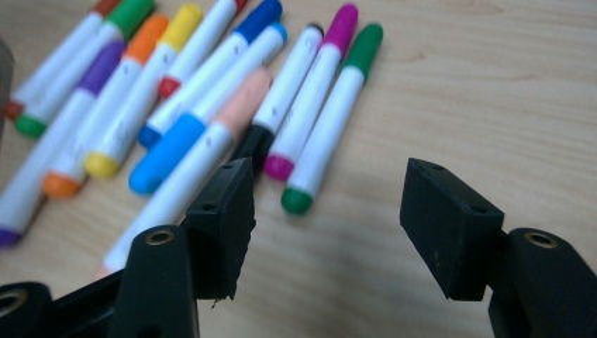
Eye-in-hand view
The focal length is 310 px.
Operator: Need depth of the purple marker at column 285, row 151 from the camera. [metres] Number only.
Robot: 0.150
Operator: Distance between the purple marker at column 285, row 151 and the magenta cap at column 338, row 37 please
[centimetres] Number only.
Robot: 8.7
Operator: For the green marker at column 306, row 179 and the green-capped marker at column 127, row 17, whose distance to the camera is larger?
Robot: green-capped marker
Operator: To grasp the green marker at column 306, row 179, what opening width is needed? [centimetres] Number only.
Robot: 1.4
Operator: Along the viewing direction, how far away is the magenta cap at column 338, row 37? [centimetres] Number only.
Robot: 18.8
